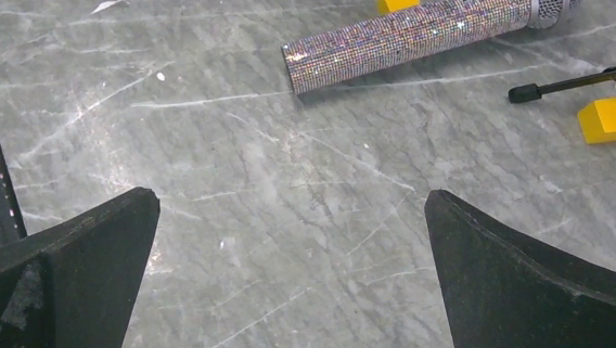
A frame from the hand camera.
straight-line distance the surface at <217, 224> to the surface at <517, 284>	27.4 cm
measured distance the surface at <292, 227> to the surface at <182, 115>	12.2 cm
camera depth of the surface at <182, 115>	36.3 cm
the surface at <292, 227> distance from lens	33.9 cm
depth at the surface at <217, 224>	34.0 cm
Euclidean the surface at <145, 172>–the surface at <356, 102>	16.8 cm
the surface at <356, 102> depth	36.2 cm
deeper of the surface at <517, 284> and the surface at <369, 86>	the surface at <369, 86>
